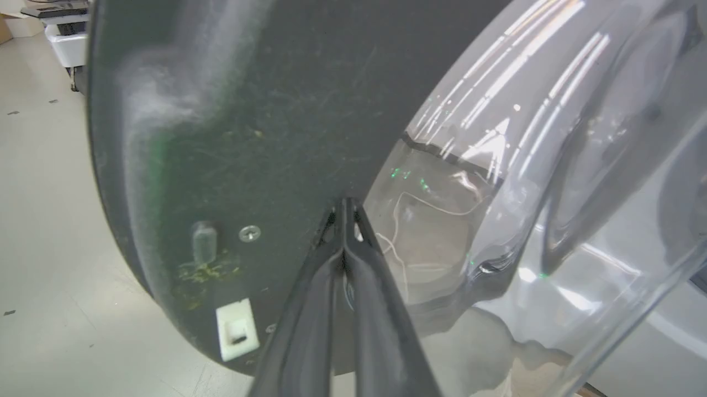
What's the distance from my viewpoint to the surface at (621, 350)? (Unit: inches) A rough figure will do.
Around 16 inches.
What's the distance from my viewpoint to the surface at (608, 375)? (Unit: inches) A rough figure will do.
Around 17 inches.
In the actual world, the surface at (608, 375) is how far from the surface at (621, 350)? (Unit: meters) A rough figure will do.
Around 0.07 meters.
